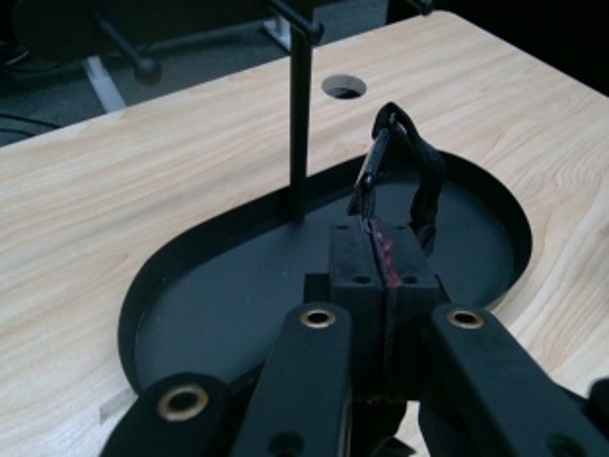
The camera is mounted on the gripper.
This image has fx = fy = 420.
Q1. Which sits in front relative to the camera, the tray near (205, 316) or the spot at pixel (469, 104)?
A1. Closer: the tray near (205, 316)

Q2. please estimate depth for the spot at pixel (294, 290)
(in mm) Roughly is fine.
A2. 296 millimetres from the camera.

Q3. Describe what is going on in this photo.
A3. A dark gripper is closed on a thin, dark, looped item and holds it up in view. Behind it, a black oval tray with a raised rim and an upright post sits on a wooden surface. The background beyond the surface is dim.

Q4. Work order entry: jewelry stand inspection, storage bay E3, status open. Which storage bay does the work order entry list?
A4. The entry lists storage bay E3.

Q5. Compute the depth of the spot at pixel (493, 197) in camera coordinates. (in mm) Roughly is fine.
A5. The spot at pixel (493, 197) sits about 339 millimetres away.

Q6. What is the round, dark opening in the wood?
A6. A hole in the tabletop

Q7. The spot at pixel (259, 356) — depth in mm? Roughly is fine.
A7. 267 millimetres from the camera.

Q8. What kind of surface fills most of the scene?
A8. It is a light wood-grain tabletop.

